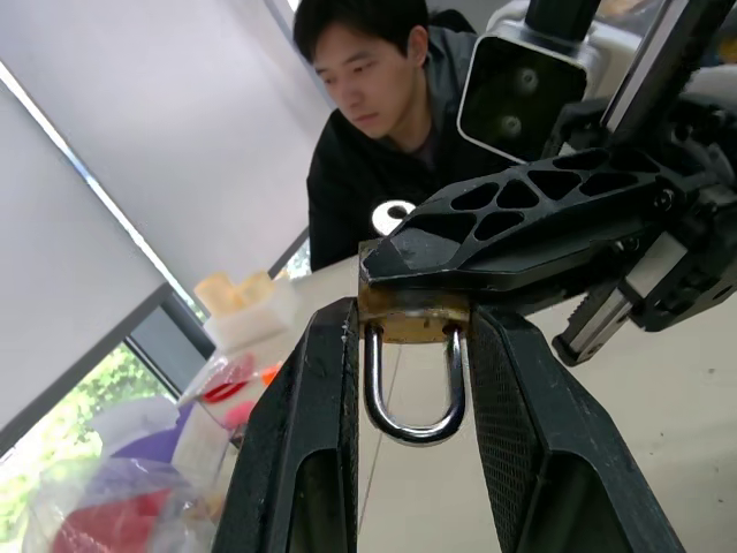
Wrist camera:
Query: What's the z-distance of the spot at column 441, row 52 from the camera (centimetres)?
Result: 81.3 centimetres
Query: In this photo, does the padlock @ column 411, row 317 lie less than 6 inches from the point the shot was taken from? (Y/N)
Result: Y
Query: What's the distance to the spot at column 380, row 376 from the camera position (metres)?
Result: 0.091 metres
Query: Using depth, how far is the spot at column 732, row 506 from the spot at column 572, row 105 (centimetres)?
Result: 20.0 centimetres
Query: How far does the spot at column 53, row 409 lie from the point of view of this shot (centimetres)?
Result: 68.4 centimetres
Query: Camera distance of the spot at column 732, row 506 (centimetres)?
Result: 20.4 centimetres
